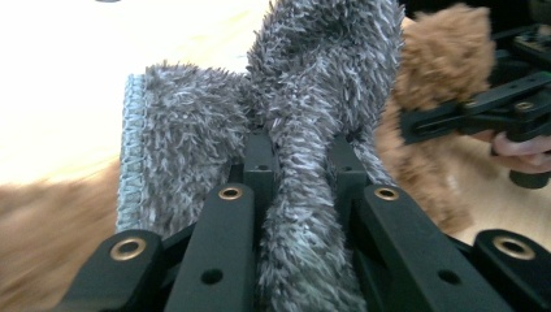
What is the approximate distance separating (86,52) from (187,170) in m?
0.251

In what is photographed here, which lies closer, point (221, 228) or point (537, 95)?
point (221, 228)

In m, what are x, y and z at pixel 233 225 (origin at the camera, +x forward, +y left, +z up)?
(0.064, 0.009, -0.016)

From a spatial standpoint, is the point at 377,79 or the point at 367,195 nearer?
the point at 367,195

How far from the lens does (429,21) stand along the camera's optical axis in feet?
0.484

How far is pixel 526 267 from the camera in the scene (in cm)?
5.4

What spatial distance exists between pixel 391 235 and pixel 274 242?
0.098 feet

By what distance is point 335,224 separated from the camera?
0.262ft

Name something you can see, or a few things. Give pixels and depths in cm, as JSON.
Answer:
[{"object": "grey cloth", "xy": [312, 117], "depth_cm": 9.6}]

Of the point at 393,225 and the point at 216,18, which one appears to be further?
the point at 216,18

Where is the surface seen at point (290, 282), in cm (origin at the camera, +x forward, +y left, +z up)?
(7.0, -0.4, -3.2)

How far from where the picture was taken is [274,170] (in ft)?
0.295

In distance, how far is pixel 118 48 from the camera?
281mm

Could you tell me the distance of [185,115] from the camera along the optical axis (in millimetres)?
112

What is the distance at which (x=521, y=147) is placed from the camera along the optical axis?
161mm

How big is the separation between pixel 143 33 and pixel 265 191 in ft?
0.953

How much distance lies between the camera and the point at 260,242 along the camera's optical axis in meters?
0.079
